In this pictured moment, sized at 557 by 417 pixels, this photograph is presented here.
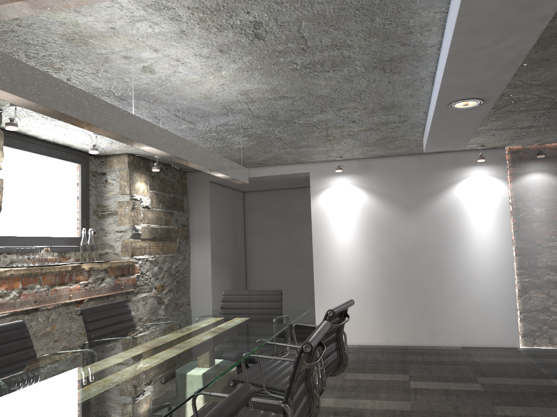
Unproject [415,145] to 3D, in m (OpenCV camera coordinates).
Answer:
(1.43, -0.65, 5.01)

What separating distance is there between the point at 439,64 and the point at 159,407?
222 cm

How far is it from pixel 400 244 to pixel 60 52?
412 centimetres

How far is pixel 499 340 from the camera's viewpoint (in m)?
5.15

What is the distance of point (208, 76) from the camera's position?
279 cm

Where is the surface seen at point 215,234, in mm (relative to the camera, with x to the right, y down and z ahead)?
(-810, 333, 6220)

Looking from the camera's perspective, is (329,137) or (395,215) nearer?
(329,137)

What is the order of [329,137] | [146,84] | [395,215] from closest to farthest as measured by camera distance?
1. [146,84]
2. [329,137]
3. [395,215]

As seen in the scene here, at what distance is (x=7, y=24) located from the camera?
2068mm

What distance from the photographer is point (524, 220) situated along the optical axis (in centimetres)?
464

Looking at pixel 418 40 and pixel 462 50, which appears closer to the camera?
pixel 462 50

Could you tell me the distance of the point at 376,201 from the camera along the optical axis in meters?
5.57

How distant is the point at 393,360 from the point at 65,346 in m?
2.99

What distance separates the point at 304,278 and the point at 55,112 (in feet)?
18.9

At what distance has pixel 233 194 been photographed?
6.95m

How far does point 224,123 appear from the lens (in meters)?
3.84

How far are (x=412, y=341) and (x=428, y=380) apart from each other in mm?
1371

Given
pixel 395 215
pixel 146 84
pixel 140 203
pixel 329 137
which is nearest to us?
pixel 146 84

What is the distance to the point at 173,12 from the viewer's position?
2.01 metres

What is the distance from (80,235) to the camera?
4.61 metres

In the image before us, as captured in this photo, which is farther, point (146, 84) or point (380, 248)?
point (380, 248)

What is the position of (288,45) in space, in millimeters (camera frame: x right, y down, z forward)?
(47, -810, 2389)

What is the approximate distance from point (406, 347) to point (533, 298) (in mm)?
1437
